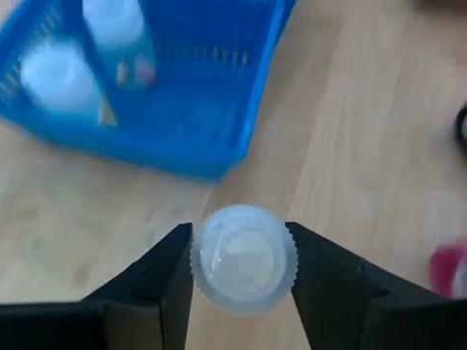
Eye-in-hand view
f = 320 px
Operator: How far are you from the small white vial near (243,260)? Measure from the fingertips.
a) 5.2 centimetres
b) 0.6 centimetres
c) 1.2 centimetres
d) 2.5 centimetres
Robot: d) 2.5 centimetres
